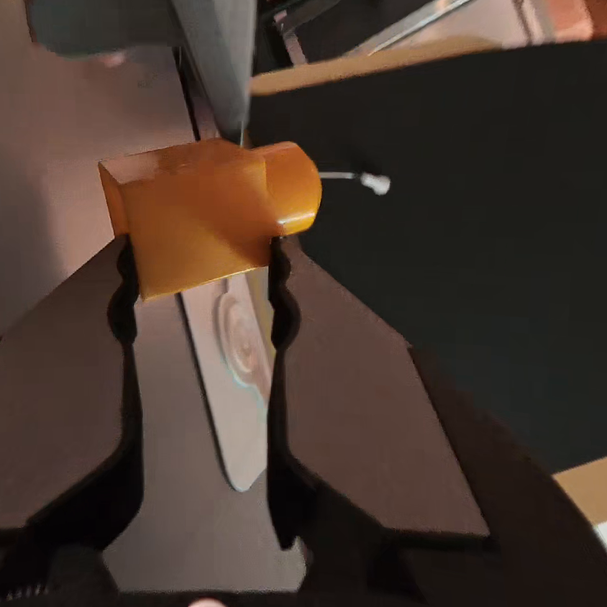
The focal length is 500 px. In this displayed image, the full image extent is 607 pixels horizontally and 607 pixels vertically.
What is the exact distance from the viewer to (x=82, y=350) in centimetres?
8.6

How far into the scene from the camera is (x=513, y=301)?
0.37m

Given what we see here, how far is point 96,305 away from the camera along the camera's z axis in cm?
9.7

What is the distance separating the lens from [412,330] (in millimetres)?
345

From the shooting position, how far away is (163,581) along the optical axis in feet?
0.87

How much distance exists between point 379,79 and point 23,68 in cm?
22.8

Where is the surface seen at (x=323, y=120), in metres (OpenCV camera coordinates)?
(0.009, -0.122, 0.336)

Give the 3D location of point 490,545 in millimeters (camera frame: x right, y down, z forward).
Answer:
(22, 30, 69)

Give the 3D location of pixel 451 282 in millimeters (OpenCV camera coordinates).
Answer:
(92, -15, 358)

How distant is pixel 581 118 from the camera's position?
0.41 meters

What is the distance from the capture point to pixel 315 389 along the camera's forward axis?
0.09 meters

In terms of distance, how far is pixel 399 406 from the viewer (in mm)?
86

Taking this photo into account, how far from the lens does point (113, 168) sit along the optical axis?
0.404ft
